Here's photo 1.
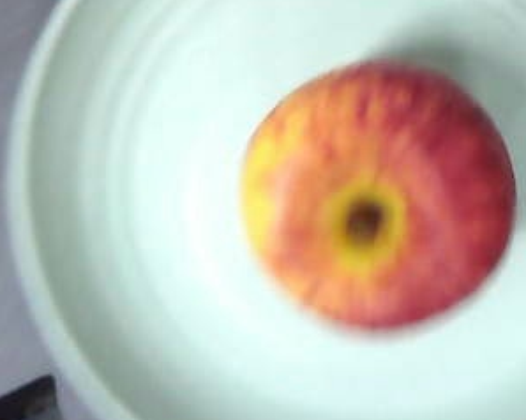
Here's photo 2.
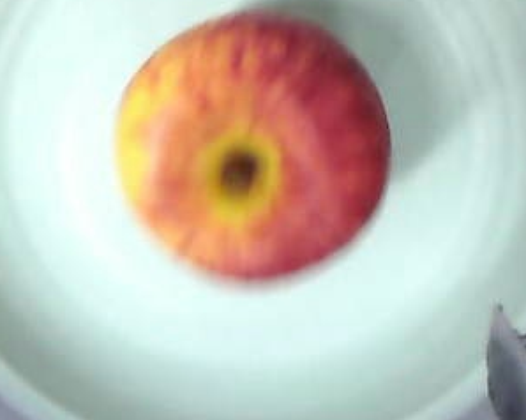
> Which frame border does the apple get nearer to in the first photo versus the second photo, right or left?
right
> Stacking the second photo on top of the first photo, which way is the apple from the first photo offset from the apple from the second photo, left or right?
right
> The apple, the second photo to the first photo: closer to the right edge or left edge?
right edge
